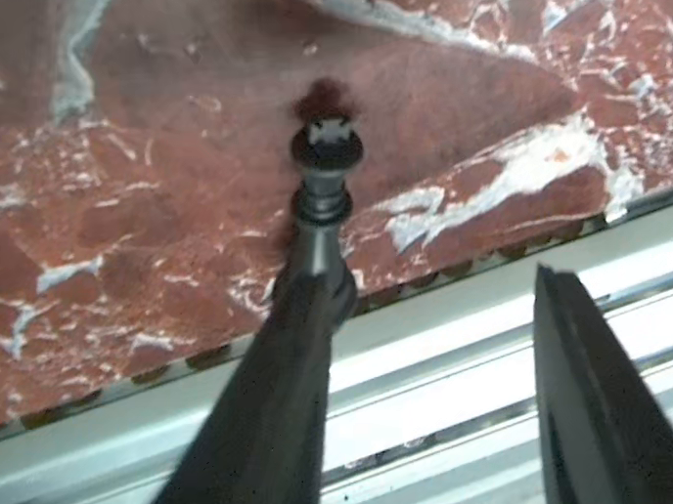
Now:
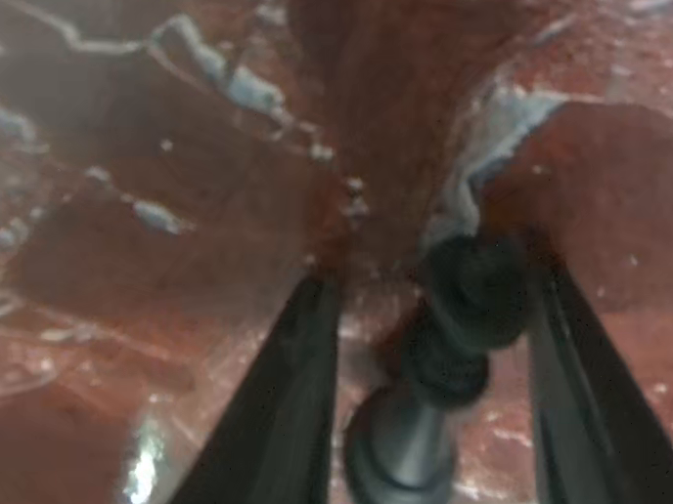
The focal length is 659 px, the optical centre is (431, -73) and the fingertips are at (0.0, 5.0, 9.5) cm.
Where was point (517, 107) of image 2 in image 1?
out of view
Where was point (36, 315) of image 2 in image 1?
out of view
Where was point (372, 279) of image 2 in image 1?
[23, 148]
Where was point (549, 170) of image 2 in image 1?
[131, 35]
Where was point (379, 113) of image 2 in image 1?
out of view
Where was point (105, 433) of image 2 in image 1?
out of view
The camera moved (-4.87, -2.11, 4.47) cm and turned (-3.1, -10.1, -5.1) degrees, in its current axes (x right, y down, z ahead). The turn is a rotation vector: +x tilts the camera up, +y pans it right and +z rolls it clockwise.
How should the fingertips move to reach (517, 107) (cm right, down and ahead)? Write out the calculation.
Match in image 1: out of view, so can't triangulate
Estimated depth ≈ 7.9 cm
Right of the camera ≈ 1.0 cm
Down from the camera ≈ 2.0 cm
Offset = (right, down, depth) − fingertips = (1.0, 2.0, 7.9) − (0.0, 5.0, 9.5) = (1.0, -3.0, -1.6) cm
Between the fingers? no
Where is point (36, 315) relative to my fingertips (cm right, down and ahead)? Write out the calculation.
Match in image 1: out of view, so can't triangulate
Estimated depth ≈ 9.9 cm
Right of the camera ≈ -5.9 cm
Down from the camera ≈ 5.5 cm
Offset = (right, down, depth) − fingertips = (-5.9, 5.5, 9.9) − (0.0, 5.0, 9.5) = (-5.9, 0.5, 0.4) cm
Between the fingers? no
